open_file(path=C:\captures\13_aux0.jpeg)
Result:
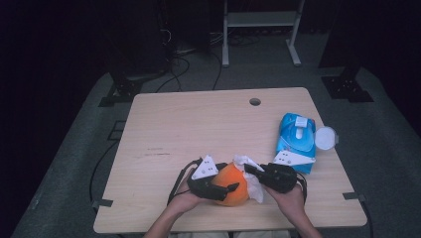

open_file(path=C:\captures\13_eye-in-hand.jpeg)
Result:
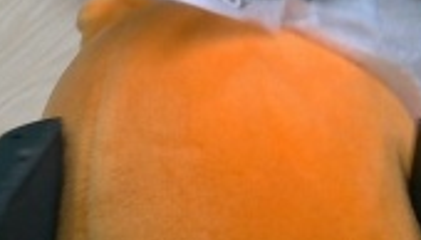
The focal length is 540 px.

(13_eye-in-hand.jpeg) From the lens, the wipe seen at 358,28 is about 0.12 m away.
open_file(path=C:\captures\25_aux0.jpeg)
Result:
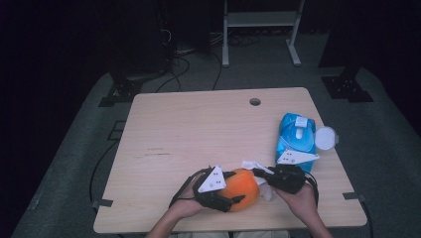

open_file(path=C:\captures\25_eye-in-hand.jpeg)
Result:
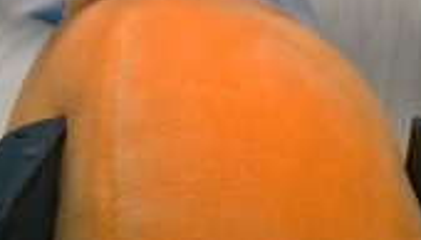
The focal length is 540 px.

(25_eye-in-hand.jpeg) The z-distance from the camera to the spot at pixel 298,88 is 0.09 m.
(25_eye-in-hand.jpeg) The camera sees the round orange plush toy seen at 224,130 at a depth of 0.08 m.
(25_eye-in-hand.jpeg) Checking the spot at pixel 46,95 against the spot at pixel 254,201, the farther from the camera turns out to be the spot at pixel 46,95.
